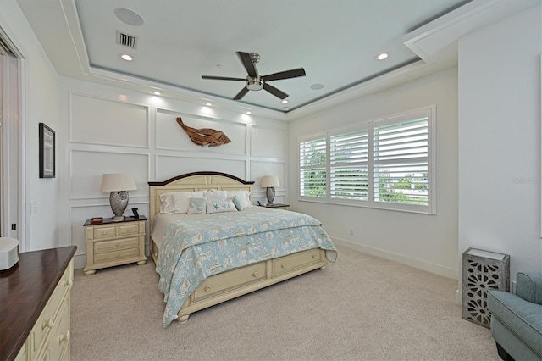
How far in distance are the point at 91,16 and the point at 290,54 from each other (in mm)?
2197

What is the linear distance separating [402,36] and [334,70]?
104 centimetres

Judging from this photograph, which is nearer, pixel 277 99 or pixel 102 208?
pixel 102 208

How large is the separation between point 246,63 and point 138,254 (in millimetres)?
3165

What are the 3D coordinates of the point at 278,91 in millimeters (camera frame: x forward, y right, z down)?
(3270, 98, -1214)

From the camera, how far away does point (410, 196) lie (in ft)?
12.0

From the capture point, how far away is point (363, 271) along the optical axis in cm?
345

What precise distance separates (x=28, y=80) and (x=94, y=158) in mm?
1610

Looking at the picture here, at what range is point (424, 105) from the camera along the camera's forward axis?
11.5 ft

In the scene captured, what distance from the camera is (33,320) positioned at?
2.74 feet

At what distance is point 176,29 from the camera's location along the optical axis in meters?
2.64

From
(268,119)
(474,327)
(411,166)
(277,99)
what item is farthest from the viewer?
(268,119)

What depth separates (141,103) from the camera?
4.09m

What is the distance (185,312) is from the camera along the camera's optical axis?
2289mm

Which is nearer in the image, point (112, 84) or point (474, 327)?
point (474, 327)

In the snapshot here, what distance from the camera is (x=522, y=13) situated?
7.10 ft

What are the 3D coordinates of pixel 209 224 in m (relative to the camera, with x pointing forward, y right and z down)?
(2.88, -0.73, 0.52)

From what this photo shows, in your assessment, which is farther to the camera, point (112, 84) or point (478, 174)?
point (112, 84)

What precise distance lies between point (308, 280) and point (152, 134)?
11.5 ft

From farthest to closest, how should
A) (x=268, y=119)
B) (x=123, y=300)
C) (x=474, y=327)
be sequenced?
(x=268, y=119) > (x=123, y=300) > (x=474, y=327)

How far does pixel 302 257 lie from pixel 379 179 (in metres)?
1.92

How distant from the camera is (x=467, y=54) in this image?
8.23ft

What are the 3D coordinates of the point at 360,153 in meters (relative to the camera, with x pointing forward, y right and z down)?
(4.35, 1.62, -0.48)
